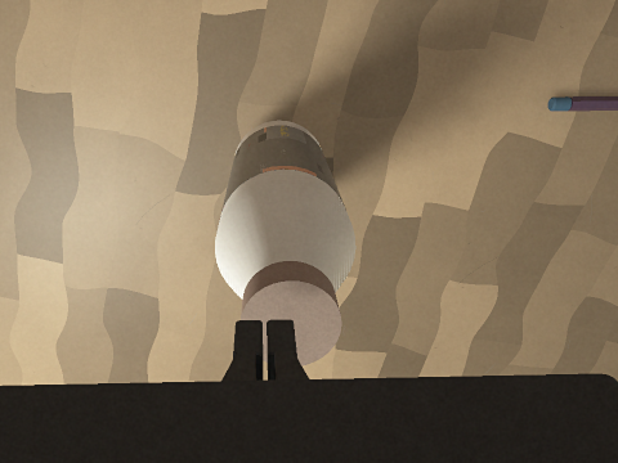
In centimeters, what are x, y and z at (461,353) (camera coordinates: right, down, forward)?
(10.8, 8.7, 37.8)

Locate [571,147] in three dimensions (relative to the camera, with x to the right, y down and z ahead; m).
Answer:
(0.157, -0.051, 0.324)

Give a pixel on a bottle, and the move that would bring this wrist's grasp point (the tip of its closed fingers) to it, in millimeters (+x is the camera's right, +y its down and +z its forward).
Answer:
(286,236), offset (4, -26, 38)

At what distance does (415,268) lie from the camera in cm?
34.9

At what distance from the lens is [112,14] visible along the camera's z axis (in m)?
0.275

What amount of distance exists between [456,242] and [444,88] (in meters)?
0.100

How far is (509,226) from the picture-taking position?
342mm

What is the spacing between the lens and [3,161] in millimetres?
300

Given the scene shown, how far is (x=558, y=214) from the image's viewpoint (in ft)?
1.119

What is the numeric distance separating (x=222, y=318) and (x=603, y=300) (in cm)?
26.1

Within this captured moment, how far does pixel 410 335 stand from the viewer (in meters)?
0.369

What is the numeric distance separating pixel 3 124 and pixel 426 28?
25.0 centimetres

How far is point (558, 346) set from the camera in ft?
1.253

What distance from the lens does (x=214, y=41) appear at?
0.284 meters

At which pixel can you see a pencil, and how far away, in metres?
[616,103], 0.308 metres

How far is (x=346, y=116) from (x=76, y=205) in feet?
0.576
